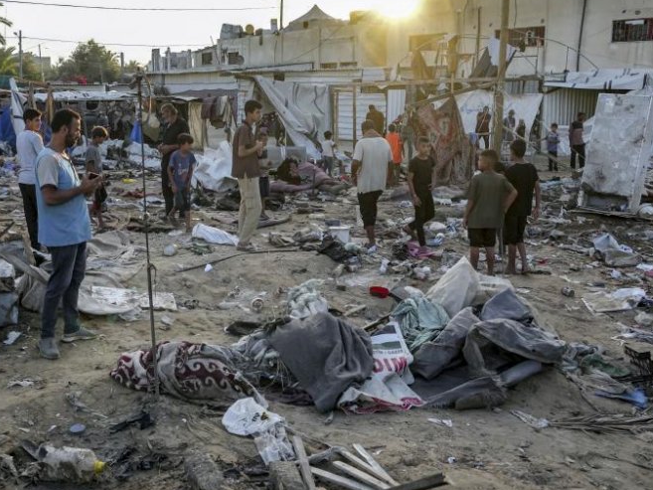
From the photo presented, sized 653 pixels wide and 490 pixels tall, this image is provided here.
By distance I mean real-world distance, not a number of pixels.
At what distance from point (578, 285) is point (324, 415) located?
487cm

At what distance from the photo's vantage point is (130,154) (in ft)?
62.6

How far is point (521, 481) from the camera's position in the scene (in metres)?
3.93

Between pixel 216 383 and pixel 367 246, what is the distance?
5156 mm

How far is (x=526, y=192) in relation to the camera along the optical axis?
8.16 meters

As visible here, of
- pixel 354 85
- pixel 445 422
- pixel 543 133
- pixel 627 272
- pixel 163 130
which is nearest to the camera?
pixel 445 422

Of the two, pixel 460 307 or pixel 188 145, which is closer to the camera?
pixel 460 307

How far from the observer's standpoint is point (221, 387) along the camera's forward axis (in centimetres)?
463

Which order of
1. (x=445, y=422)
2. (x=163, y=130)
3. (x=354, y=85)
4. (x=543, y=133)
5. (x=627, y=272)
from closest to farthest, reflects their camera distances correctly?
(x=445, y=422) → (x=627, y=272) → (x=163, y=130) → (x=354, y=85) → (x=543, y=133)

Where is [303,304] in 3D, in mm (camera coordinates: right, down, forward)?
(-215, 541, 6313)

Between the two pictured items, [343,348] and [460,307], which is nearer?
[343,348]

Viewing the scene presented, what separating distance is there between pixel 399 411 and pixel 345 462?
3.60ft

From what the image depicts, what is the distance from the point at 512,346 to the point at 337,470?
2071mm

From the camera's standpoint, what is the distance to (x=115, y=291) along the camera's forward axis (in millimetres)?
6590

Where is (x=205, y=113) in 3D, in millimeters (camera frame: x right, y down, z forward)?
(-3257, -3500, 18531)

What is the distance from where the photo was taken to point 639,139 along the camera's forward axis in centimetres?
1155

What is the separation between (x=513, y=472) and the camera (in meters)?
4.05

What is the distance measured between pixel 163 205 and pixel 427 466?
32.4 ft

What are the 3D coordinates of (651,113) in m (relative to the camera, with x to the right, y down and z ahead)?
(5.03, -2.04, 11.30)

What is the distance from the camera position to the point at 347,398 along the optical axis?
4716 mm

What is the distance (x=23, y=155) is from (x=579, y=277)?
6583 mm

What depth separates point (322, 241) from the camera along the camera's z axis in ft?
31.0
